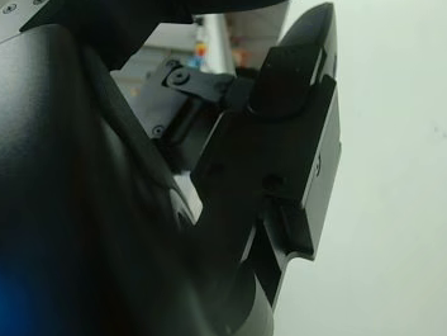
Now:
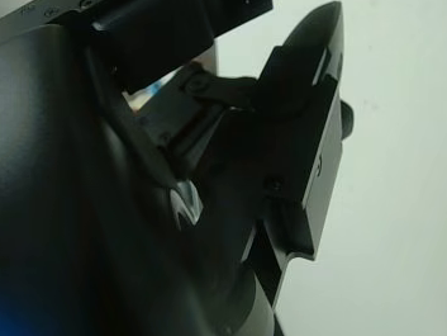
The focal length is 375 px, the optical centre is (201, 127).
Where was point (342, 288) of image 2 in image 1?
[352, 293]
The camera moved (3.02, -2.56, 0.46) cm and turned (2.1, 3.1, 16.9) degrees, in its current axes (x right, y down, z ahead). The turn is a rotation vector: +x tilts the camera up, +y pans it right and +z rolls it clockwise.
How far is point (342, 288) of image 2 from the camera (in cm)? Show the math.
Match in image 1: (352, 293)
Lens distortion: small
Without the rotation = (352, 293) rotated by (-2.1, -3.1, -16.9) degrees = (374, 257)
Disparity in x = 374 - 342 = 32 px
Pixels from centre = 374 - 201 = 173 px
Depth = (focal length · move right - pixels from centre · move ahead) / disparity = (375 · 3.02 - 173 · 0.46) / 32 = (1132.5 - 79.58) / 32 = 1052.92 / 32 = 32.9 cm
